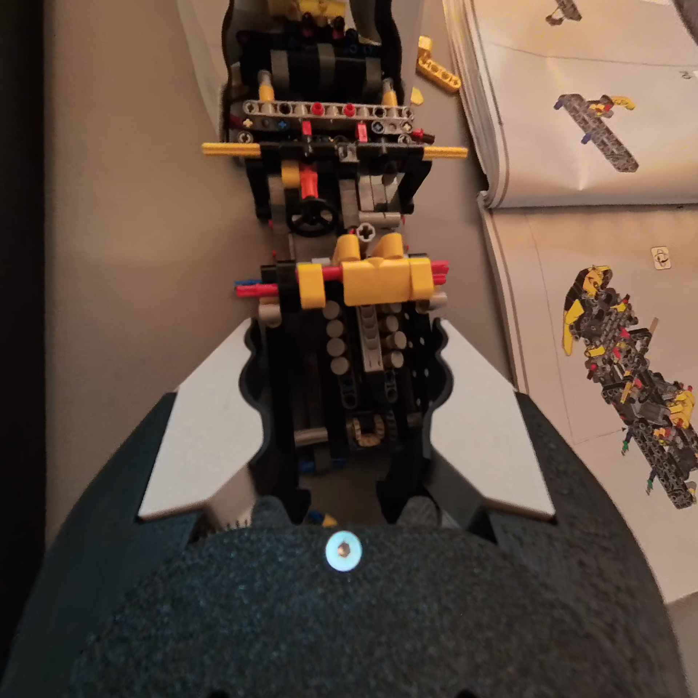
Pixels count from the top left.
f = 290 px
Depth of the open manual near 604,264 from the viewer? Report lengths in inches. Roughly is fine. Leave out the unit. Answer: 8
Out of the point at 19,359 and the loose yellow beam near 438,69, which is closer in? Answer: point at 19,359
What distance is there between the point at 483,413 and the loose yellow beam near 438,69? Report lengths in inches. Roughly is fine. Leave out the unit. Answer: 9
